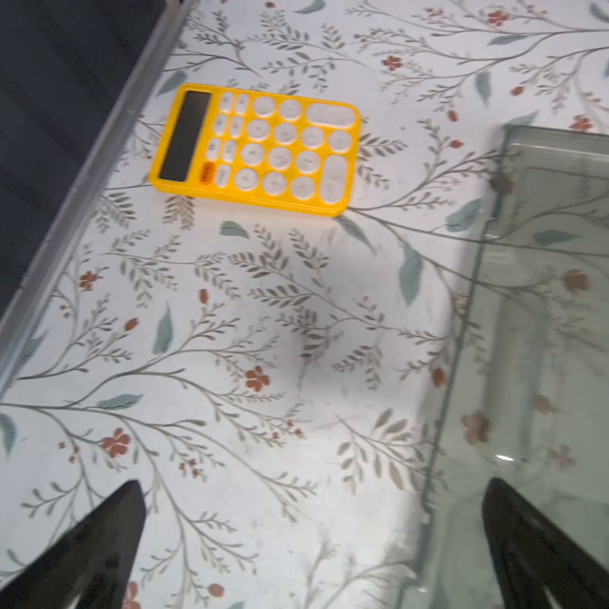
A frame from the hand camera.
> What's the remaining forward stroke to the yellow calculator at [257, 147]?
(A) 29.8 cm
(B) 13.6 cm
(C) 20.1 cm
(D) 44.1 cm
(C)
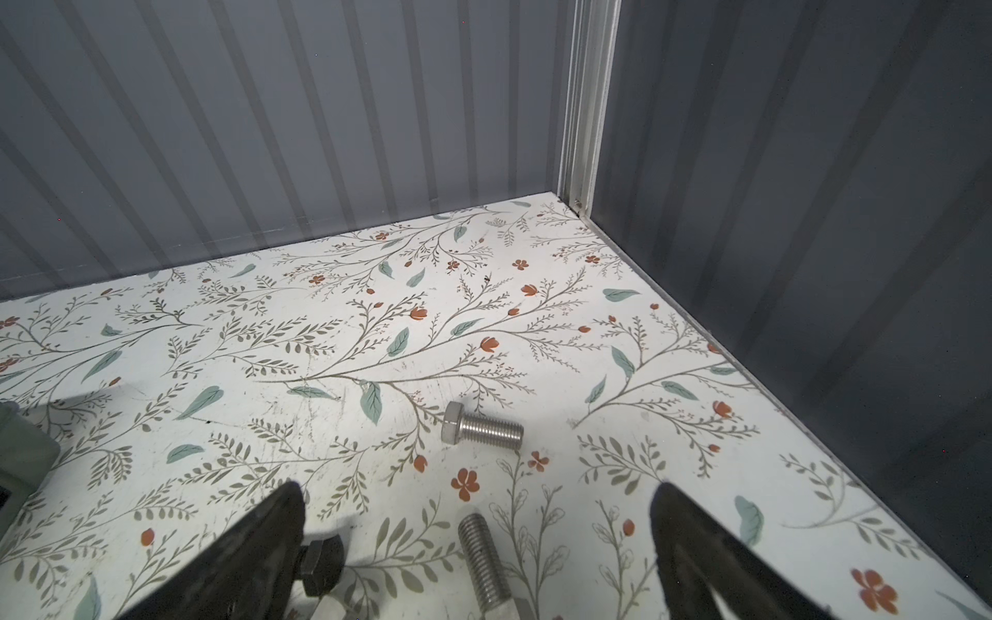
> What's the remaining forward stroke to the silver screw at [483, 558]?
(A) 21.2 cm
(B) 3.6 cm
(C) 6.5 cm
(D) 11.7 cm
(B)
